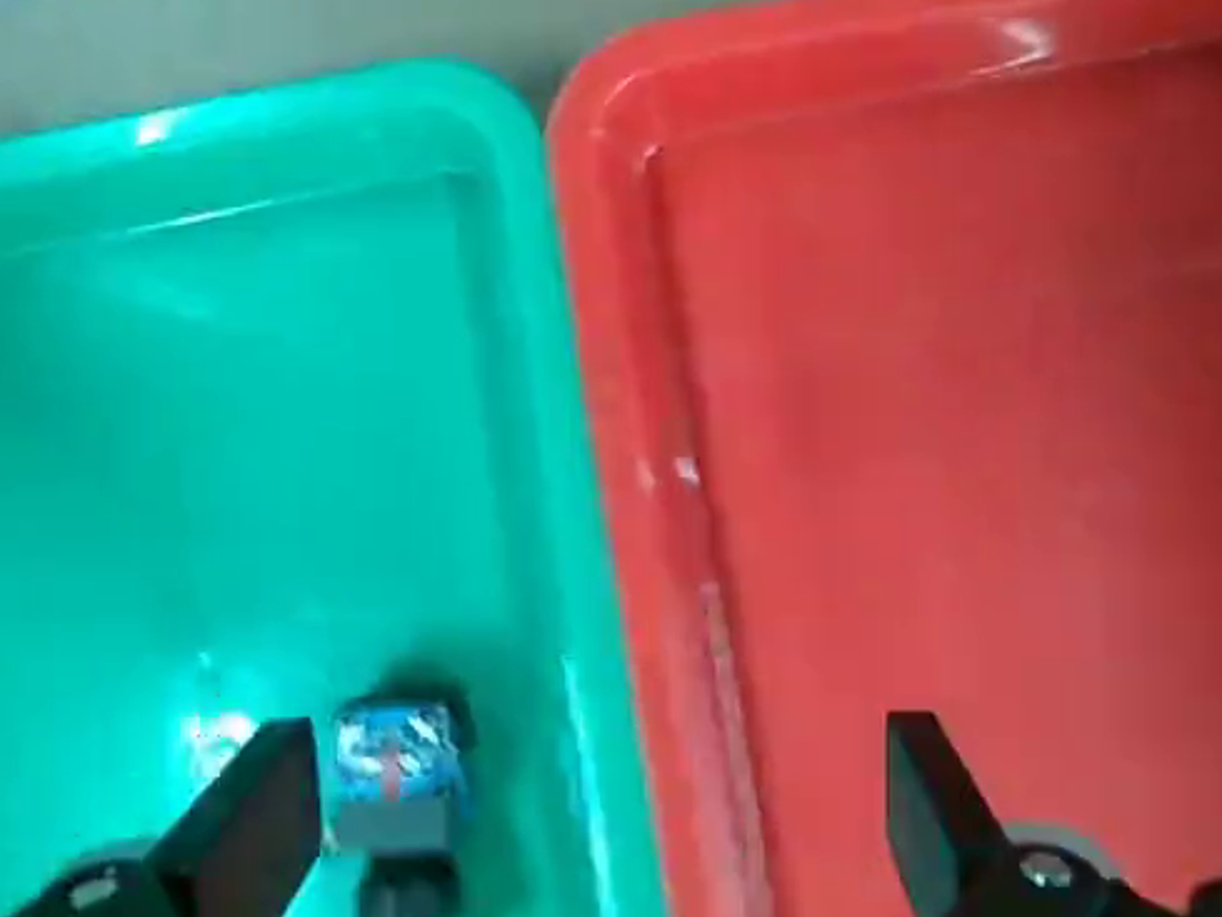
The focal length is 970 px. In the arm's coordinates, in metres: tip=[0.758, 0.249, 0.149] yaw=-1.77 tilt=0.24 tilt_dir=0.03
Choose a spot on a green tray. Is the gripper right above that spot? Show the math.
Green tray: at (163, 406)
Spot straight below the gripper: (657, 630)
Offset right in the picture ≈ -0.158 m
Offset up in the picture ≈ 0.066 m
Picture right, in the arm's axes = (cos(yaw), sin(yaw)) = (cos(-1.77), sin(-1.77)) = (-0.198, -0.980)
Picture up, in the arm's axes = (-sin(yaw), cos(yaw)) = (0.980, -0.198)
Move = offset right · picture right + offset up · picture up = -0.158 · (-0.198, -0.980) + 0.066 · (0.980, -0.198) = (0.096, 0.142) m
Goal = tip + move = (0.758, 0.249) + (0.096, 0.142) = (0.854, 0.391) m
Distance to move = √(0.096² + 0.142²) = 0.171 m
Lined up (within 0.02 m)? 0.171 ≥ 0.02, so no
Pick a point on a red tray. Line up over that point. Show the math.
Red tray: at (1035, 353)
Spot straight below the gripper: (657, 630)
Offset right in the picture ≈ 0.114 m
Offset up in the picture ≈ 0.078 m
Picture right, in the arm's axes = (cos(yaw), sin(yaw)) = (cos(-1.77), sin(-1.77)) = (-0.198, -0.980)
Picture up, in the arm's axes = (-sin(yaw), cos(yaw)) = (0.980, -0.198)
Move = offset right · picture right + offset up · picture up = 0.114 · (-0.198, -0.980) + 0.078 · (0.980, -0.198) = (0.054, -0.127) m
Goal = tip + move = (0.758, 0.249) + (0.054, -0.127) = (0.812, 0.122) m
Distance to move = √(0.054² + (-0.127)²) = 0.138 m
Lined up to begin with (within 0.02 m)? 0.138 ≥ 0.02, so no
